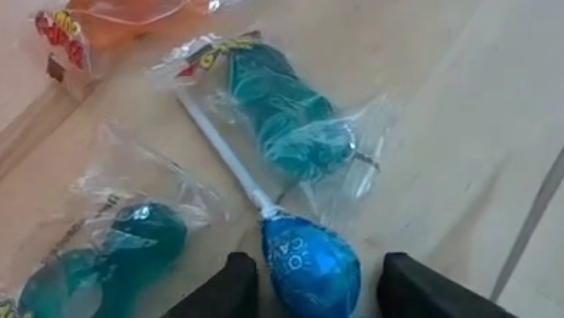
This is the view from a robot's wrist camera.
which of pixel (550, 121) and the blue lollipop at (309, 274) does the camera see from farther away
pixel (550, 121)
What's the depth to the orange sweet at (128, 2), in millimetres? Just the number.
144
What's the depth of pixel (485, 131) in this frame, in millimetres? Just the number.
123
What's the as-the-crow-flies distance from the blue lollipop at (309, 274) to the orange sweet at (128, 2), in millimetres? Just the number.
102
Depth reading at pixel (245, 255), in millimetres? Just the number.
103
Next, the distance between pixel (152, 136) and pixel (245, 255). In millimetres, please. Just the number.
44
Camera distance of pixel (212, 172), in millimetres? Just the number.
120
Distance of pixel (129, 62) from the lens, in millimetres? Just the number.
135
